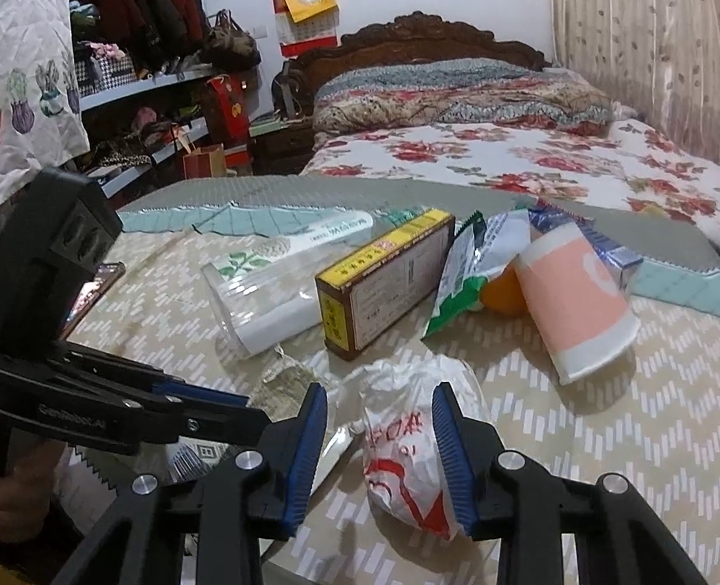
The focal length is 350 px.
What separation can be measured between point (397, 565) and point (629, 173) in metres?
1.06

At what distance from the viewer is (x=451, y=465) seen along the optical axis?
8.5cm

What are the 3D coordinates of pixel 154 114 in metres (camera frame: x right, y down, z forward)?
(-1.067, -0.926, 1.429)

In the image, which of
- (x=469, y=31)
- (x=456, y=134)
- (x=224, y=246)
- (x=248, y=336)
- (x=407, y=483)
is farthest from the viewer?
(x=469, y=31)

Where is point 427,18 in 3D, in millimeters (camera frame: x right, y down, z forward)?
(400, -1768, 1737)

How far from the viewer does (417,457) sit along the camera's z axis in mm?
120

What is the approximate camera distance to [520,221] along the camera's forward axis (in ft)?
0.69

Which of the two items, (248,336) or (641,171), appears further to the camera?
(641,171)

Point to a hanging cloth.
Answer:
(7, 58)

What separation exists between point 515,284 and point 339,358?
0.420 feet

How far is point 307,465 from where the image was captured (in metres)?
0.08

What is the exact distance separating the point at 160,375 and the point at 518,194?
0.49 metres

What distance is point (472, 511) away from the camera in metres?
0.06

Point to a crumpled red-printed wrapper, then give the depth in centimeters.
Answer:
(408, 459), 12.1 centimeters

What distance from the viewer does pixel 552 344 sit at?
18.3 cm

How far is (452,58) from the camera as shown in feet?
6.17

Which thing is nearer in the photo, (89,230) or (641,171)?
(89,230)

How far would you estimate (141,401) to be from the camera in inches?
4.45

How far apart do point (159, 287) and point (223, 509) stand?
33.6 cm
